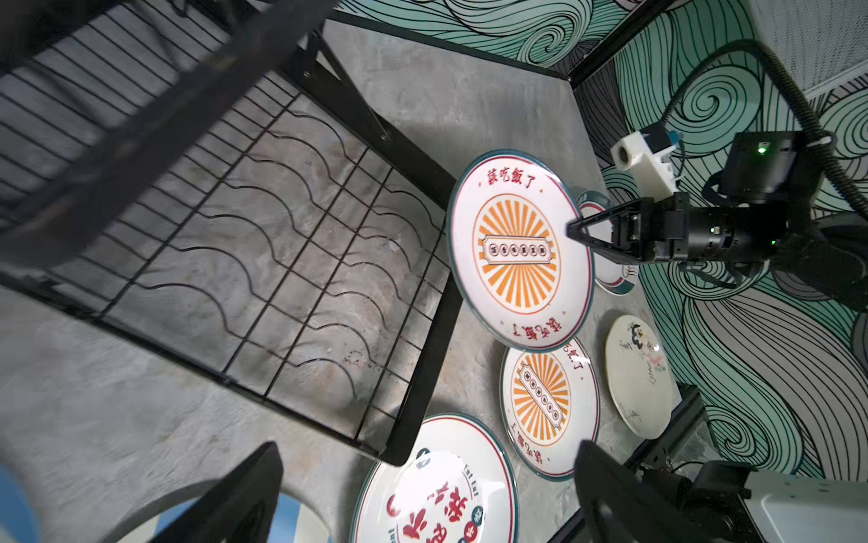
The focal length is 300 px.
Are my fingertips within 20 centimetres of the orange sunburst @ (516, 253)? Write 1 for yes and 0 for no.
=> 0
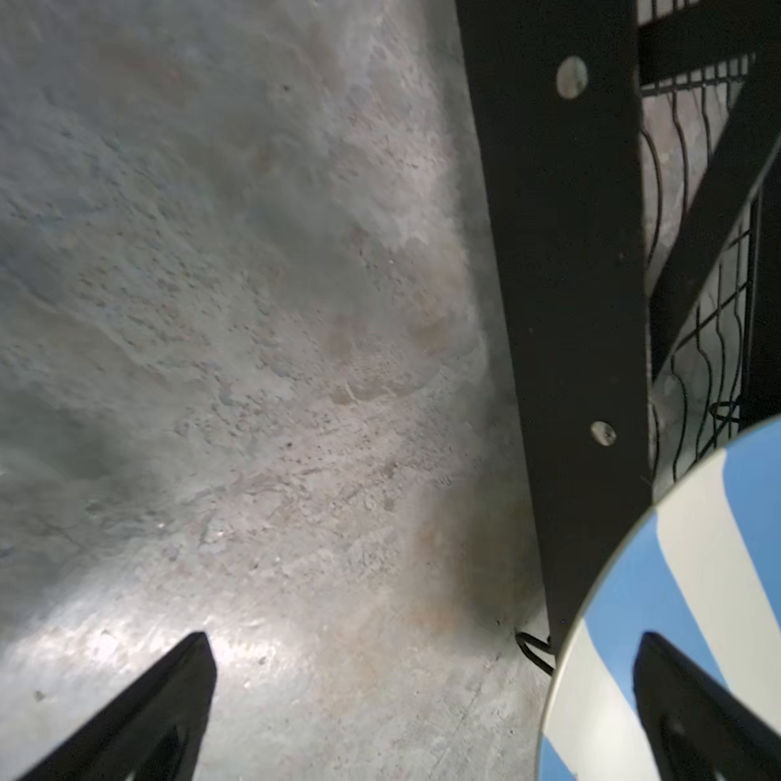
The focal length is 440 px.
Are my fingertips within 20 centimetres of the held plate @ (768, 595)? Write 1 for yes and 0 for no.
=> 1
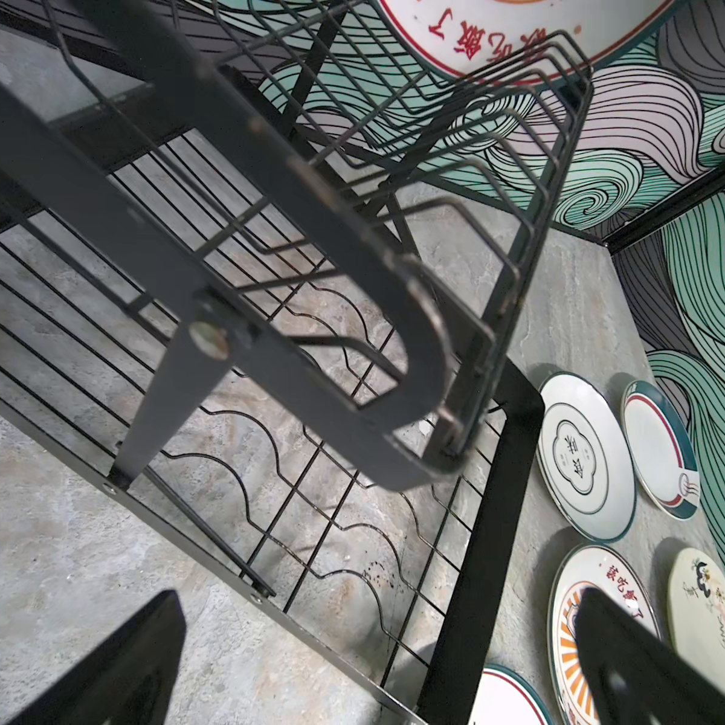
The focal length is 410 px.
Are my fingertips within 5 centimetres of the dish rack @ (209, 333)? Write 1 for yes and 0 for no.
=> 0
